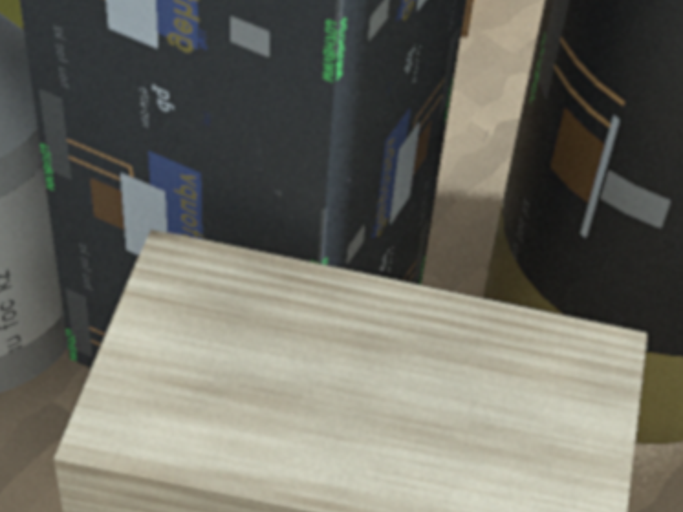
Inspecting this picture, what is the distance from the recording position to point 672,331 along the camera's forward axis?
1.162 feet

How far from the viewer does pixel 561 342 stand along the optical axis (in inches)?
11.76

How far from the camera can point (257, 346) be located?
11.56 inches

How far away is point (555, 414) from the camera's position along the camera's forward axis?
0.287m

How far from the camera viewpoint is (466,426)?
28.4 centimetres
